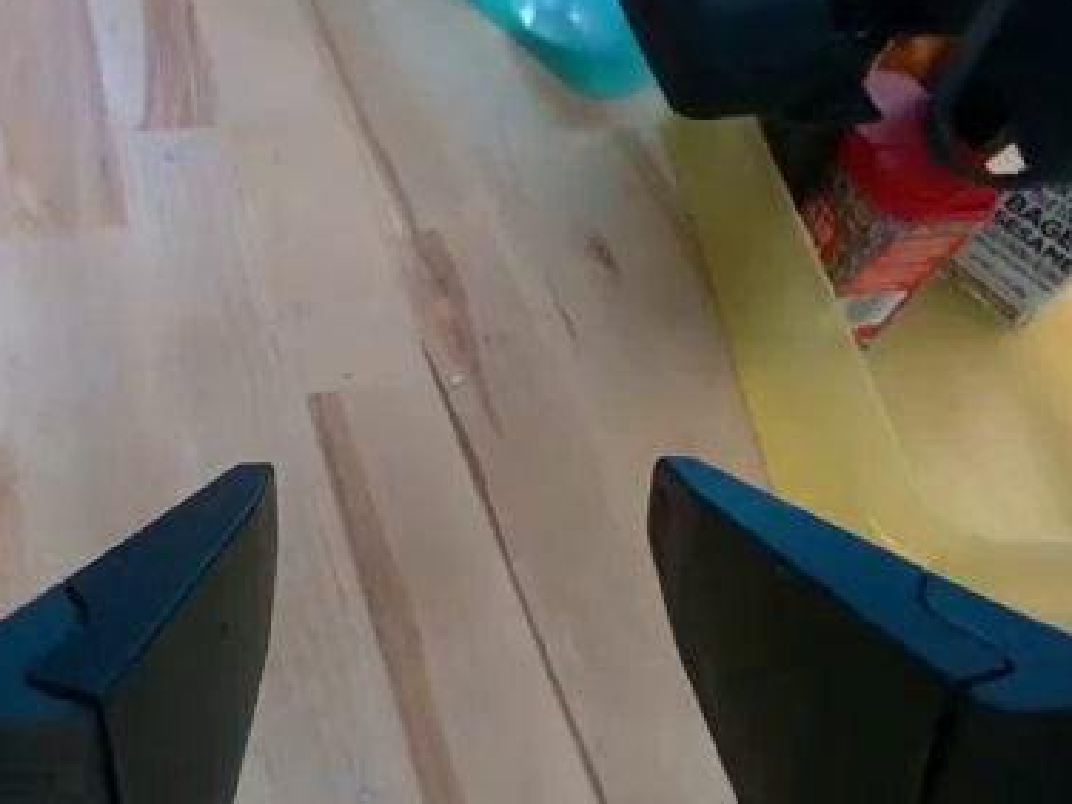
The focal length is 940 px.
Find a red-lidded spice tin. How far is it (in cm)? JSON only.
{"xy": [899, 212], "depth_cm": 28.5}
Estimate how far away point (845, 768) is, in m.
0.08
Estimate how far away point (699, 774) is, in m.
0.25
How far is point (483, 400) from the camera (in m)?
0.31
